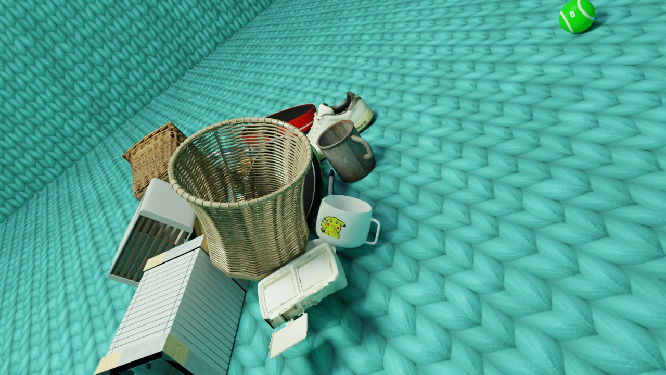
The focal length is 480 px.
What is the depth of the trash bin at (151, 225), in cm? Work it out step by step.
Edges: (170, 184), (120, 282)
Actual size ≈ 25.3 cm
Size in the image = √((170 - 120)² + (282 - 184)²) = 110 px
Depth = focal length × actual size / size in the image = 480 × 25.3 / 110 = 110.4 cm
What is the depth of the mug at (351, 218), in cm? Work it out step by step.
Edges: (316, 224), (380, 224)
Actual size ≈ 11.3 cm
Size in the image = 380 - 316 = 64 px
Depth = focal length × actual size / size in the image = 480 × 11.3 / 64 = 84.8 cm
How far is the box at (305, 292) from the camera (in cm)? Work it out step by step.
Edges: (318, 239), (271, 357)
Actual size ≈ 19.4 cm
Size in the image = √((318 - 271)² + (357 - 239)²) = 127 px
Depth = focal length × actual size / size in the image = 480 × 19.4 / 127 = 73.3 cm
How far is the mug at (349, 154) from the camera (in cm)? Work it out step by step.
Edges: (329, 126), (365, 176)
Actual size ≈ 13.1 cm
Size in the image = √((365 - 329)² + (176 - 126)²) = 62 px
Depth = focal length × actual size / size in the image = 480 × 13.1 / 62 = 101.4 cm
